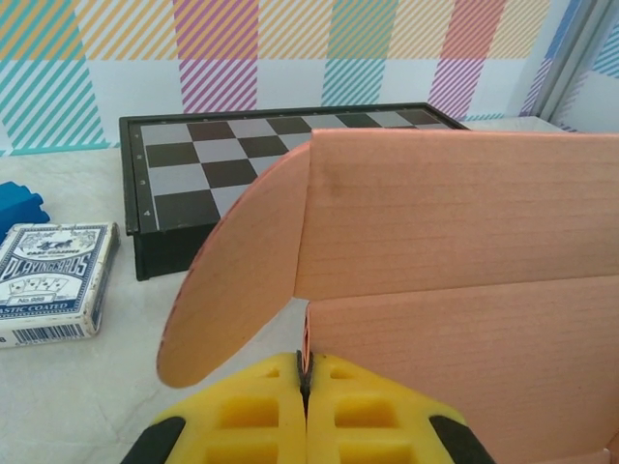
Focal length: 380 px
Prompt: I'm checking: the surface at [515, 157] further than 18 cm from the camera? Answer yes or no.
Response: no

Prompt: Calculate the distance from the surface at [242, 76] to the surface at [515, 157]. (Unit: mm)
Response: It's about 404 mm.

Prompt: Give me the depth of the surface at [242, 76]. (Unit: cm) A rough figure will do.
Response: Looks like 43 cm.

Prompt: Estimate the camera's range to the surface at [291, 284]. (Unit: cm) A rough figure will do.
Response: About 9 cm from the camera.

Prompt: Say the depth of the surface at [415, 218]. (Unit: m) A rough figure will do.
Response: Looks like 0.08 m.

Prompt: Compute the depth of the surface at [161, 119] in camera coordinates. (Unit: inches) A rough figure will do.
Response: I'd estimate 14 in.

